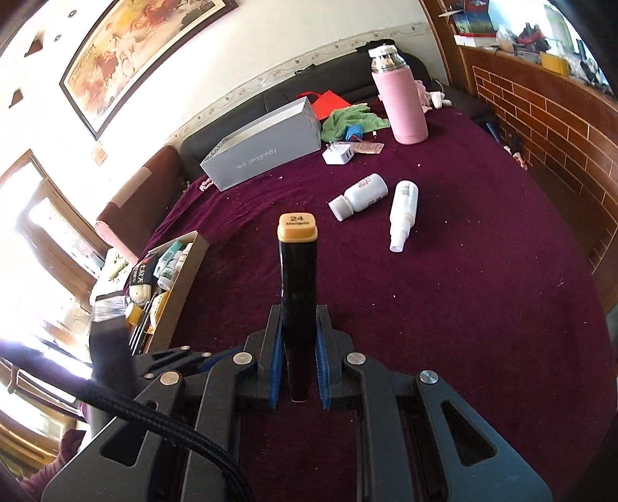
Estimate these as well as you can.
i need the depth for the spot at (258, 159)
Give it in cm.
50.5 centimetres.

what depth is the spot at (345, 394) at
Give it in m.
0.061 metres.

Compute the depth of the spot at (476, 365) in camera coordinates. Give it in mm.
133 millimetres.

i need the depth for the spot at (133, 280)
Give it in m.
0.413 metres.

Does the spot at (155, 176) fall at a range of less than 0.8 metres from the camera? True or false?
False.

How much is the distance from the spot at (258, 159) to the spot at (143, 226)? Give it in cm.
128.6 centimetres.

